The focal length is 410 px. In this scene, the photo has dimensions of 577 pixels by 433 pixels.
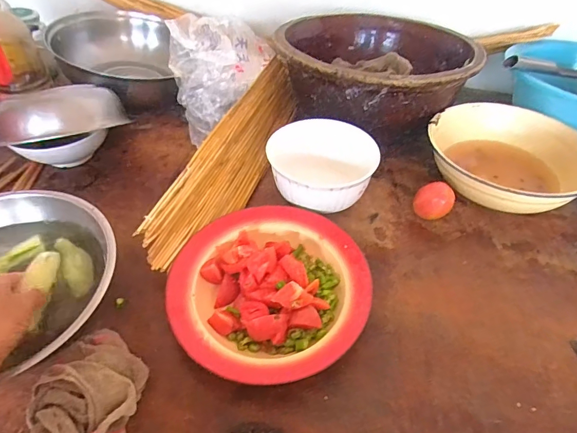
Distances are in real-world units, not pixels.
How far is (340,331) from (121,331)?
0.247 meters

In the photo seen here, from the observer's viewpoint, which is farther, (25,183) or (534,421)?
(25,183)

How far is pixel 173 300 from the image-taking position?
0.464 m

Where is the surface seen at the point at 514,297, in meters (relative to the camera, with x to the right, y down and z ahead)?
(0.279, 0.100, 0.493)

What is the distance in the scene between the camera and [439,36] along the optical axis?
31.54 inches

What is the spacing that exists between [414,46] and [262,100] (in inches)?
14.71

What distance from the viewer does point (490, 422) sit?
400 mm

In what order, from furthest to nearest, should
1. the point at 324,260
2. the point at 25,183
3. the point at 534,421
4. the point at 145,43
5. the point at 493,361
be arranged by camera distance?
the point at 145,43 → the point at 25,183 → the point at 324,260 → the point at 493,361 → the point at 534,421

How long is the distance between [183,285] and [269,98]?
37.8 cm

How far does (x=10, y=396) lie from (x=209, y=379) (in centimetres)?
19.6

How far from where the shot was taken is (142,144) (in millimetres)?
712

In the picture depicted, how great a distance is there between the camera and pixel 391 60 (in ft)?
2.470

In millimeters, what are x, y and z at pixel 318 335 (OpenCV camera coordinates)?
(34, 132, 454)

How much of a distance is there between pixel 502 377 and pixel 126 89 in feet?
2.378

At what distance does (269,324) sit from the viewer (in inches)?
17.52

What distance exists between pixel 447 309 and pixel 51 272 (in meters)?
0.457

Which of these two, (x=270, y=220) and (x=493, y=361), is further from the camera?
(x=270, y=220)

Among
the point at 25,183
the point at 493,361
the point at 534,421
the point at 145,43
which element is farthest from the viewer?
the point at 145,43

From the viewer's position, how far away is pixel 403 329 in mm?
473

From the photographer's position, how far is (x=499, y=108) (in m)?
0.706

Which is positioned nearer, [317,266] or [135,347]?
[135,347]

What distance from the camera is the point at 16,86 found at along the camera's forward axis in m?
0.675

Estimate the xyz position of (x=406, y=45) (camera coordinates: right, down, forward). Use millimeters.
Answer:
(249, -357, 861)
